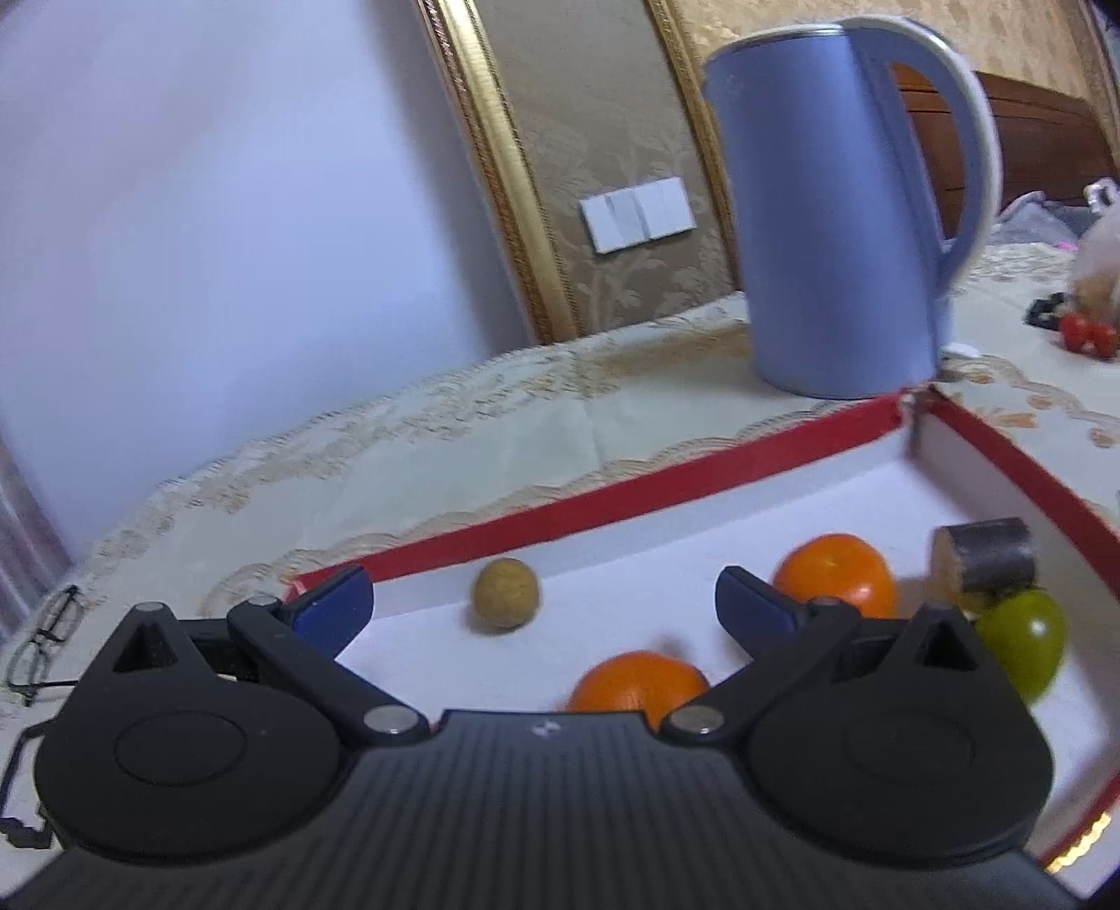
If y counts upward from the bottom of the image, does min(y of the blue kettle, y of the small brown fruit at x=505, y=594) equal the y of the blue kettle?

no

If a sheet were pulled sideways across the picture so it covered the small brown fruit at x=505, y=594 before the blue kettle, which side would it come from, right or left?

left

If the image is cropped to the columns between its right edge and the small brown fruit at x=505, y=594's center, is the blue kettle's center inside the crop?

yes

